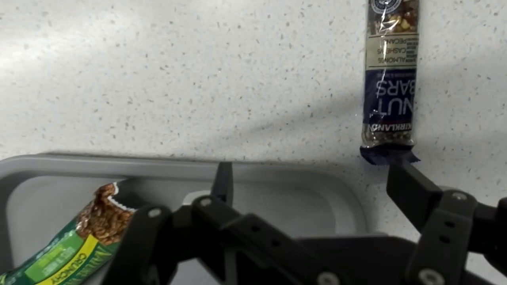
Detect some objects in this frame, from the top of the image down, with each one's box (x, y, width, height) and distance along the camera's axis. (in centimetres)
blue nut bar: [360, 0, 59, 165]; 19.5 cm
gray plastic tray: [0, 155, 366, 130]; 22.6 cm

